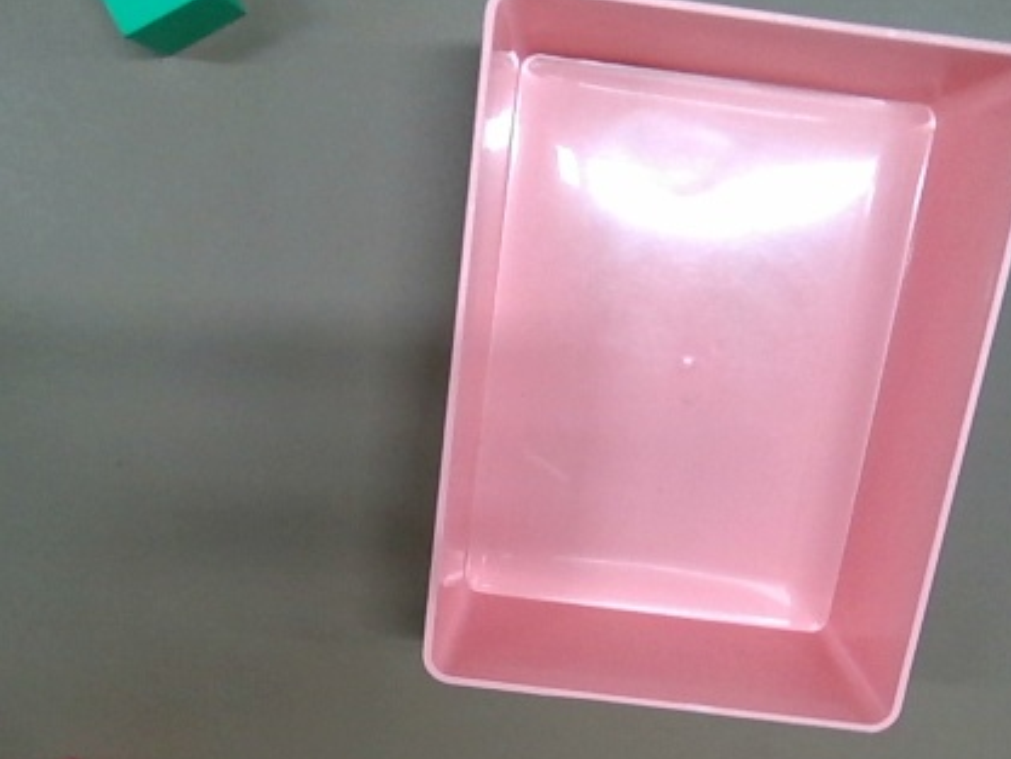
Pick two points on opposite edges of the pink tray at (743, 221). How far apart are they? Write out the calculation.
Physical size ~ 31.8 cm
Edges: (683, 705), (774, 16)
Apparent size = sqrt((774 - 683)**2 + (705 - 16)**2) = 695 px
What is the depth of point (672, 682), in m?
0.485
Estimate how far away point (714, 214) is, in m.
0.496
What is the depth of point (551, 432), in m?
0.532
